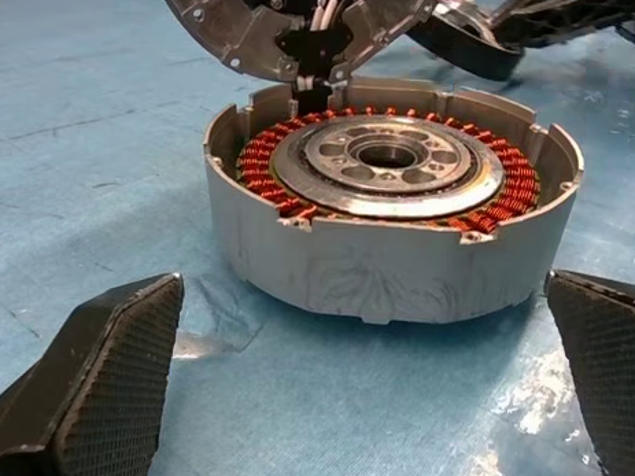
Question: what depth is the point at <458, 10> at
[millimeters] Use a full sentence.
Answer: Seen from the camera, the point at <458, 10> lies at a depth of 245 millimeters.

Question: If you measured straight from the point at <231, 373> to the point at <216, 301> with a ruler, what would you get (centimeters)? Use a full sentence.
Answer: As the crow flies, the point at <231, 373> to the point at <216, 301> is 2 centimeters.

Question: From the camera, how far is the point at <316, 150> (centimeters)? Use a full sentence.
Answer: The range from the camera to the point at <316, 150> is 14 centimeters.

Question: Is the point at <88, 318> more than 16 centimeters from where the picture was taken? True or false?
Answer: false

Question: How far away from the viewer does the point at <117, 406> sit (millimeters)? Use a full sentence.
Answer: Along the camera's viewing axis, the point at <117, 406> is 72 millimeters out.

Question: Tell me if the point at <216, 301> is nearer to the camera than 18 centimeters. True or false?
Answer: true

